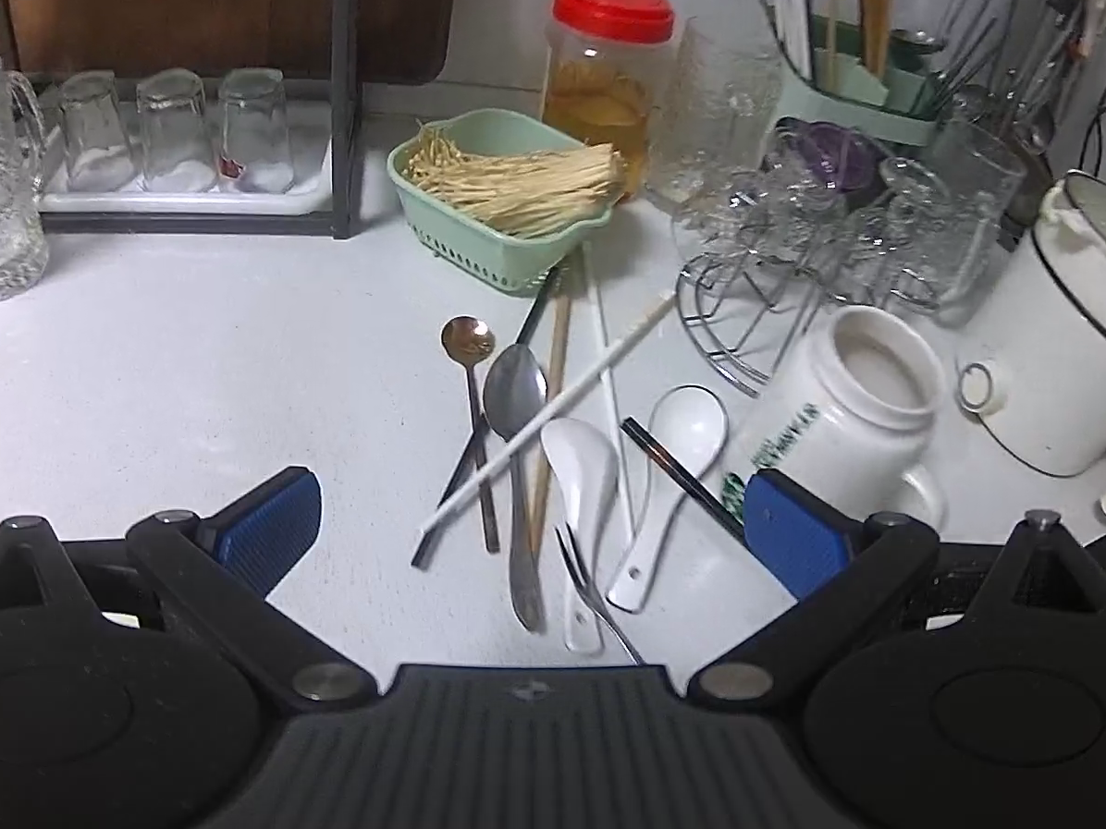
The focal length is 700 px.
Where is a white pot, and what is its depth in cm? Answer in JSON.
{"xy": [1098, 312], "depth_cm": 34.5}
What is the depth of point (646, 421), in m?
0.408
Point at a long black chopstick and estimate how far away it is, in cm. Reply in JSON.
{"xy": [547, 287], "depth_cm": 47.4}
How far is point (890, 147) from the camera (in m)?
0.521
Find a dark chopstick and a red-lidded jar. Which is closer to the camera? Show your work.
Dark chopstick: at (635, 433), depth ≈ 38.4 cm
Red-lidded jar: at (609, 32), depth ≈ 46.3 cm
Depths: 38.4 < 46.3
Closer: dark chopstick
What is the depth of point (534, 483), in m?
0.364
